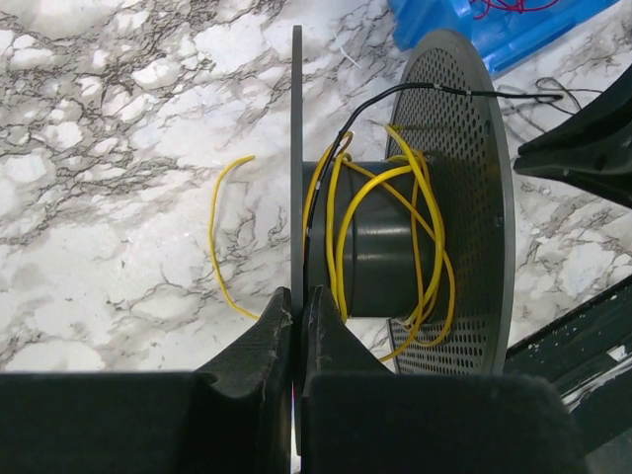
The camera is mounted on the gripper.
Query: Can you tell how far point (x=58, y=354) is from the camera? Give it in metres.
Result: That's 0.373 metres.
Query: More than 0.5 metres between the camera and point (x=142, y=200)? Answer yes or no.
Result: No
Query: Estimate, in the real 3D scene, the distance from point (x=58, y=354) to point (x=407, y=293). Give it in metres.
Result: Just about 0.336 metres.
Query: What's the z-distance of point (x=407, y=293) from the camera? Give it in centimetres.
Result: Close to 17.8 centimetres.
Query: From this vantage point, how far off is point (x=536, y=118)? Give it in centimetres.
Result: 38.2 centimetres from the camera.
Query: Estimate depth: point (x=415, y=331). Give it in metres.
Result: Approximately 0.174 metres.
